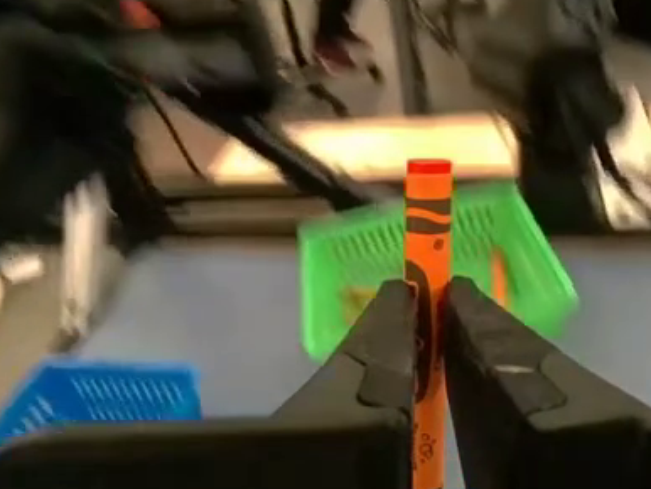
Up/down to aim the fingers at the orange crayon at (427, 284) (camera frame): up
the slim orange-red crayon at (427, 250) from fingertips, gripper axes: 0.1 cm left, 1.6 cm up, 0.5 cm back
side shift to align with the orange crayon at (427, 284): 0.1 cm left
